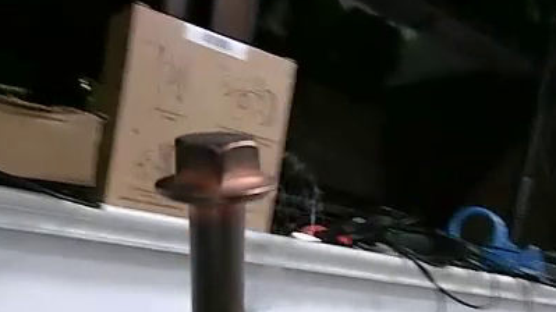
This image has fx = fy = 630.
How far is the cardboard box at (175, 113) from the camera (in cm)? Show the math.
Physical size ≈ 18.8 cm
Endpoints: (98, 99), (285, 133)
Size in pixels = √((285 - 98)² + (133 - 99)²) = 190 px
Distance = focal length × physical size / size in pixels = 630 × 18.8 / 190 = 62.3 cm
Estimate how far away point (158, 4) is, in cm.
59.2
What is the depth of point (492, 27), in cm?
94.5
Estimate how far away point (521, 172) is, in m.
1.022
